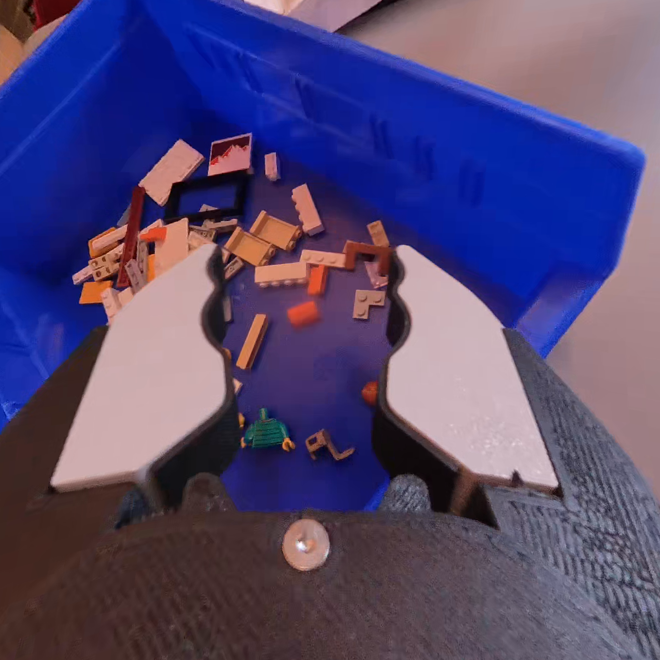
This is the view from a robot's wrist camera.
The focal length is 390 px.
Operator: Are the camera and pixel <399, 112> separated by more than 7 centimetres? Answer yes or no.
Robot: yes
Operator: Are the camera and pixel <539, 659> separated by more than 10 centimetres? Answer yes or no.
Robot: no
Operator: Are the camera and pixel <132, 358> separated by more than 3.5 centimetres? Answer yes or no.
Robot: yes
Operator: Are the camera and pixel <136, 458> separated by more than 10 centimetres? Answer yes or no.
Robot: no
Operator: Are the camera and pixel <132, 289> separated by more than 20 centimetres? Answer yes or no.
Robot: yes
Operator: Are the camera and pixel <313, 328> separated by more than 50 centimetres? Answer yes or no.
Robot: no
